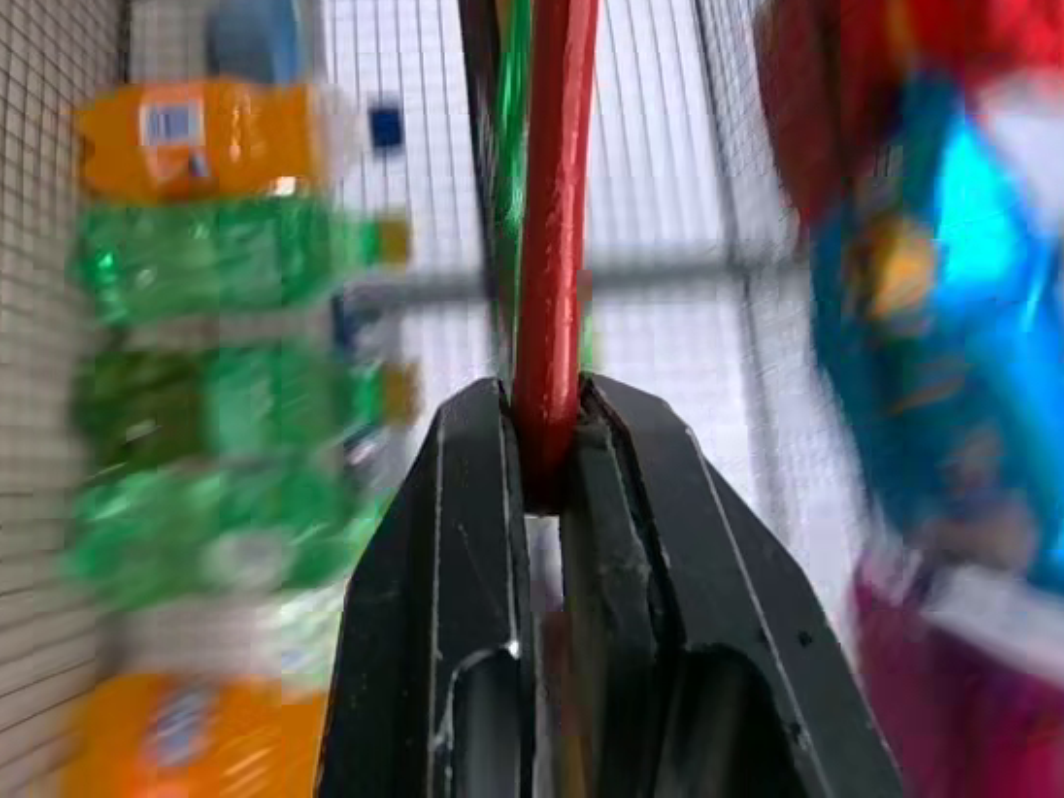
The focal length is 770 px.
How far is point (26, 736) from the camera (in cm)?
31.0
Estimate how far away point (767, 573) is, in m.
0.06
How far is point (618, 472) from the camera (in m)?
0.07
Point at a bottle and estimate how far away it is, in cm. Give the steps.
Position in the image: (263, 253)
Edge pixels: (78, 265), (408, 250)
Span in the image = √((408 − 78)² + (265 − 250)²) = 330 px
Physical span ≈ 16.9 cm
Distance = focal length × physical span / span in the image = 770 × 16.9 / 330 = 39.4 cm
